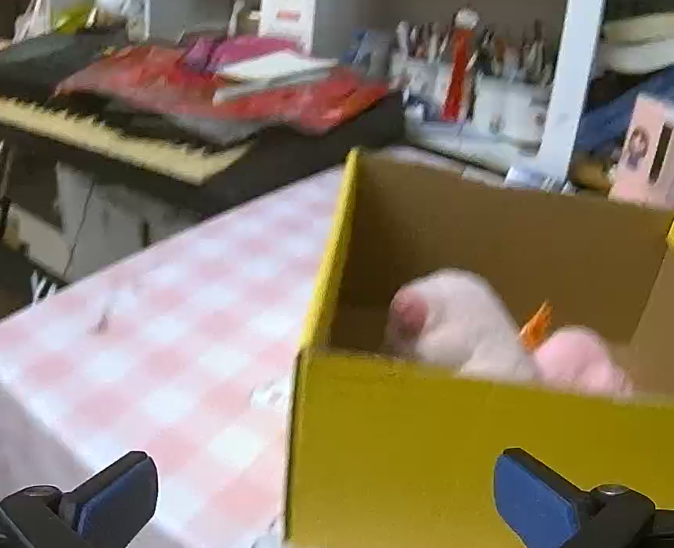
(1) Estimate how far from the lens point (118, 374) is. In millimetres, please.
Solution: 350 millimetres
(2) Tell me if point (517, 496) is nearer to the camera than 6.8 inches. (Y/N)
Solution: Y
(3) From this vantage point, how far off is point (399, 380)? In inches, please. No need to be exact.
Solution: 8 inches
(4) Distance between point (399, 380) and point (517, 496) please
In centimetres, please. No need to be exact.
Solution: 8 centimetres
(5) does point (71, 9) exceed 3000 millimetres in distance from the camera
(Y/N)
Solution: N
